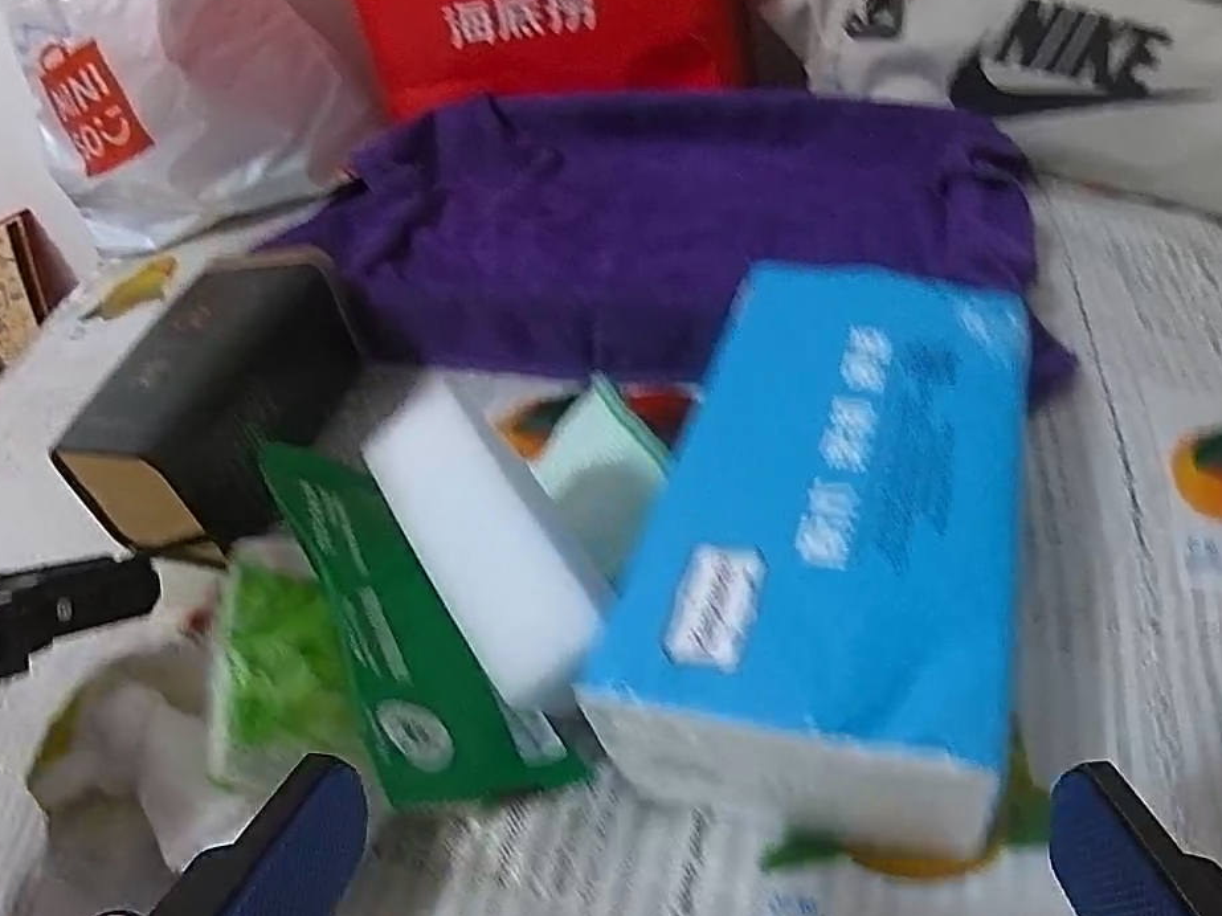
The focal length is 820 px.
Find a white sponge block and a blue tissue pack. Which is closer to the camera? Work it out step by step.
White sponge block: at (517, 583), depth ~ 18.1 cm
Blue tissue pack: at (804, 655), depth ~ 15.9 cm
Comparison: 15.9 < 18.1
Closer: blue tissue pack
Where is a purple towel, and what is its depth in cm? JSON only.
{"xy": [554, 237], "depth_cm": 37.8}
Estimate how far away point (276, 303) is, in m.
0.272
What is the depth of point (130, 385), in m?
0.249
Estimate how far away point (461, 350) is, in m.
0.317
